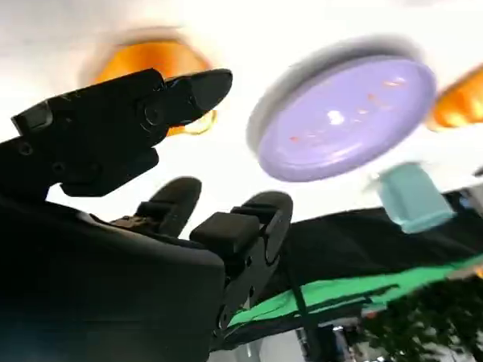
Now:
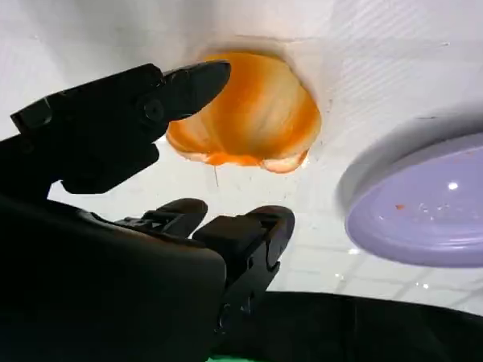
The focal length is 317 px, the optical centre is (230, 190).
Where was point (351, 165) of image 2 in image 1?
[251, 114]
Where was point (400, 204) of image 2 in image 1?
[293, 136]
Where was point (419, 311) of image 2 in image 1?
[333, 224]
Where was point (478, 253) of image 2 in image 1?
[354, 158]
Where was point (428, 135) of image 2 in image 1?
[298, 78]
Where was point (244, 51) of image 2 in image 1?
[146, 41]
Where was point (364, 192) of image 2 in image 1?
[266, 132]
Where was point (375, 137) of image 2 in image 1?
[262, 88]
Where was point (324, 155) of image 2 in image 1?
[229, 111]
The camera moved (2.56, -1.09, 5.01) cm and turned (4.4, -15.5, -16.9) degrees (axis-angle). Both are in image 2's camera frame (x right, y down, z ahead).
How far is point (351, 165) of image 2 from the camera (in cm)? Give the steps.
Match in image 1: (251, 114)
Lens distortion: small
Without the rotation = (251, 114) rotated by (-4.4, 15.5, 16.9) degrees = (358, 158)
Disparity in x = 358 - 351 = 7 px, too small to triangulate
Depth ~ 25.4 cm
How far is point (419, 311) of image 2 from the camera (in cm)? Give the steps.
Match in image 1: (333, 224)
Lens distortion: small
Without the rotation = (333, 224) rotated by (-4.4, 15.5, 16.9) degrees = (420, 302)
Disparity in y = 302 - 311 = -9 px, too small to triangulate
Depth ~ 77.1 cm
